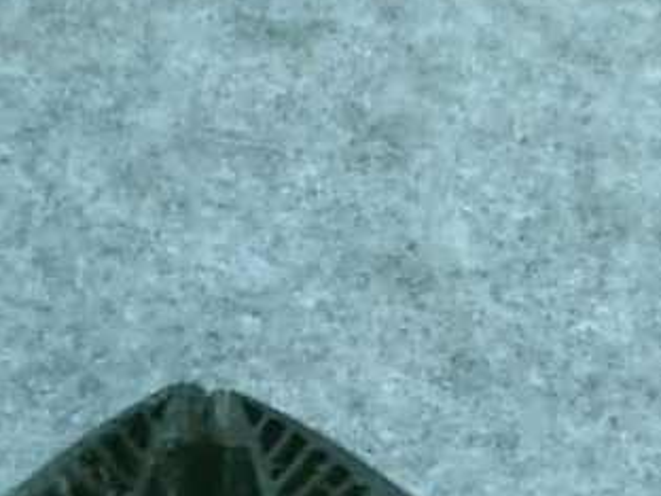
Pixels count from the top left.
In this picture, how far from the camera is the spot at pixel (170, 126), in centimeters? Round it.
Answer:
15 cm
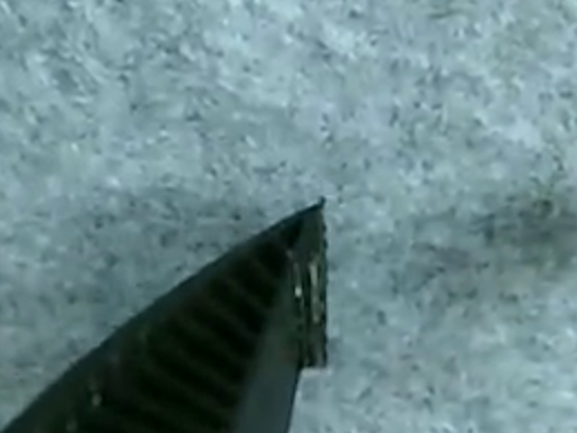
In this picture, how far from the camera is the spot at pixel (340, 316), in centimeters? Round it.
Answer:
14 cm
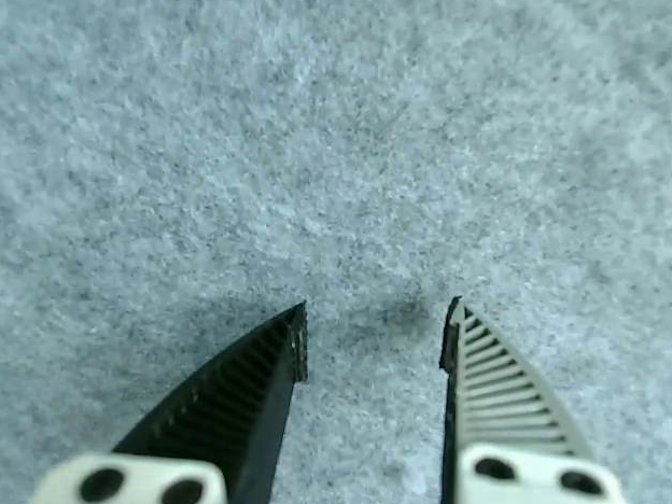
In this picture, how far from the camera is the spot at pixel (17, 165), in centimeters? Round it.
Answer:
12 cm
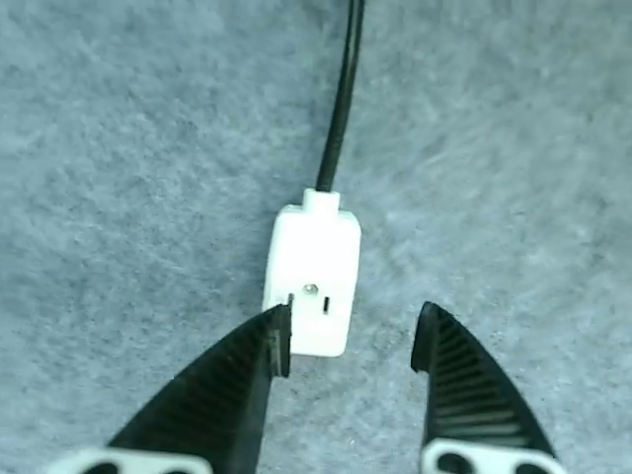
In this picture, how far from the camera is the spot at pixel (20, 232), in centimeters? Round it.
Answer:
16 cm
